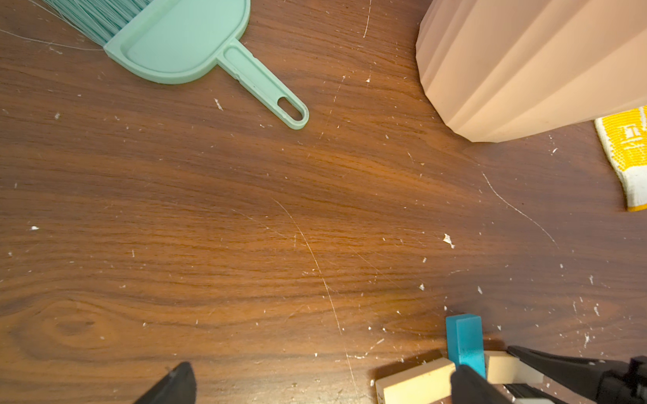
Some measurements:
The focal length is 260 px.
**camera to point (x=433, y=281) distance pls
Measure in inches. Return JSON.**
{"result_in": 9.9}

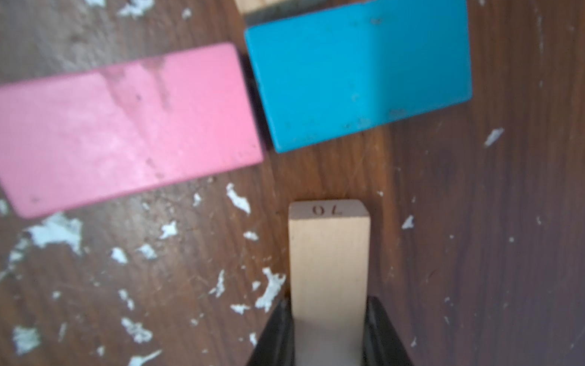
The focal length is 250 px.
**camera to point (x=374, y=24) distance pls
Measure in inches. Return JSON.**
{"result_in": 2.4}

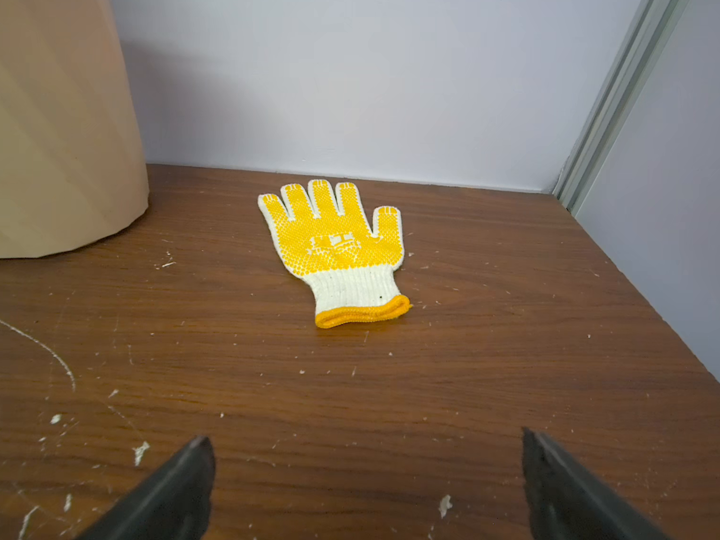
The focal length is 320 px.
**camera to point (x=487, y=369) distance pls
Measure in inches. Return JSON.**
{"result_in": 9.0}

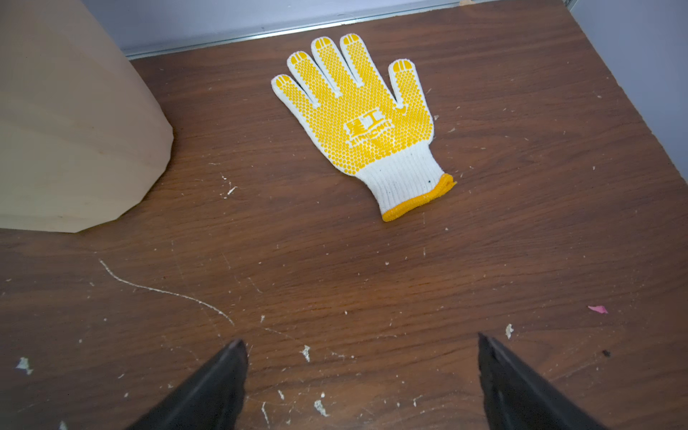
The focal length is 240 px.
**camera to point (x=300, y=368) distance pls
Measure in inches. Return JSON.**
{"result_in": 7.4}

